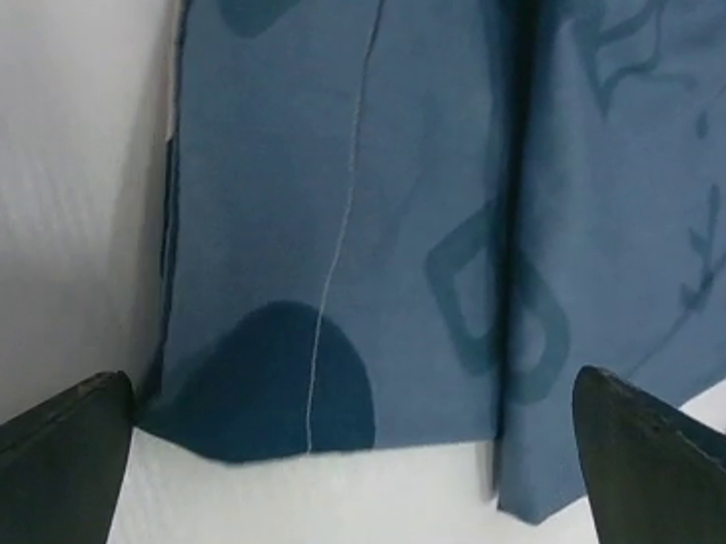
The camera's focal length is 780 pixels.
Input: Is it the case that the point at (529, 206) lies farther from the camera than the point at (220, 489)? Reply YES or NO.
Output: YES
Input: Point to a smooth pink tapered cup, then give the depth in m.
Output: smooth pink tapered cup not visible
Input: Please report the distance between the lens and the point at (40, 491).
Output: 0.107 m
